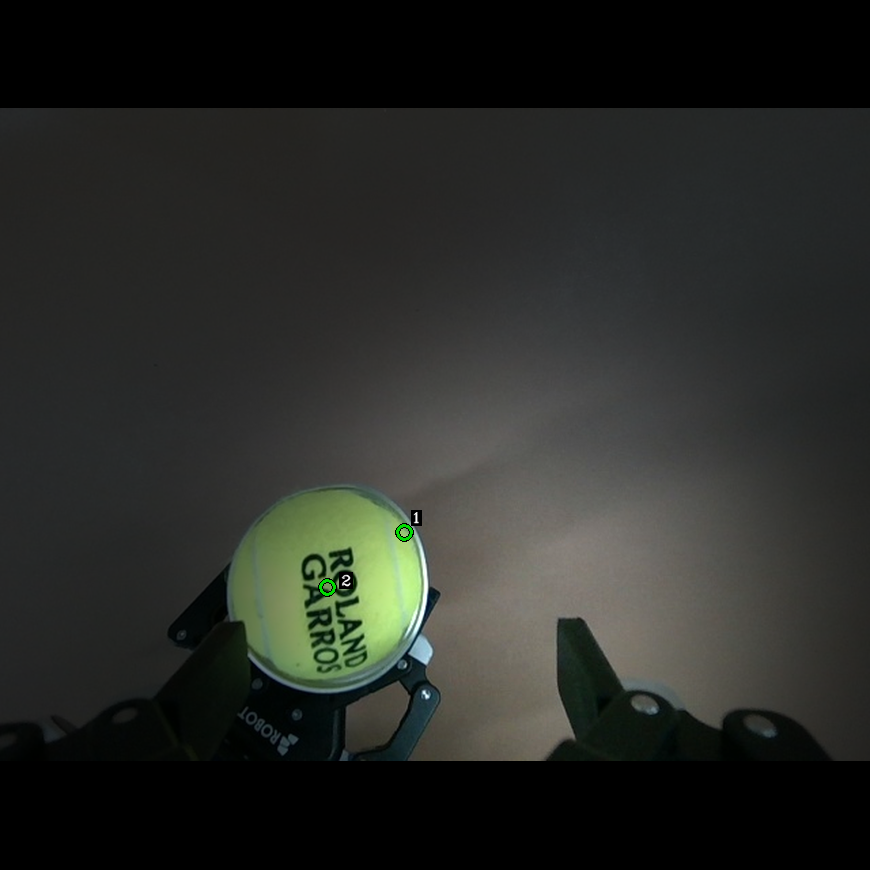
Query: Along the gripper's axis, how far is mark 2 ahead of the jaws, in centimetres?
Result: 2.8 cm
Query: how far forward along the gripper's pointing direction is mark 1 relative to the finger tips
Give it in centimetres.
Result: 4.3 cm
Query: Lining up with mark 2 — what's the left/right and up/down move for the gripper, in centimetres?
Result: 2.9 cm left and 0.1 cm up
